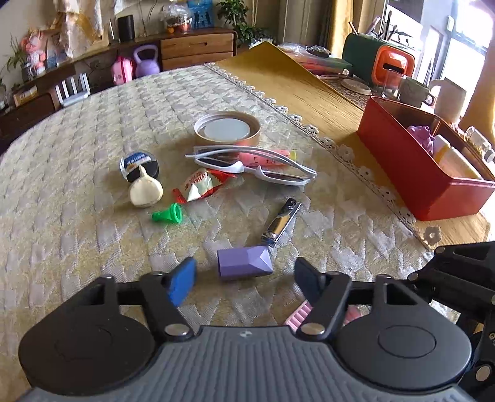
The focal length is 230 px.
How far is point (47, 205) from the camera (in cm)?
19.8
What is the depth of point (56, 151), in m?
0.268
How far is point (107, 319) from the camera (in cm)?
5.6
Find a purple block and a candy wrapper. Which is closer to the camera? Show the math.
Purple block: pixel (246, 261), depth: about 15.0 cm
Candy wrapper: pixel (203, 182), depth: about 20.4 cm
Depths: 15.0 < 20.4
Answer: purple block
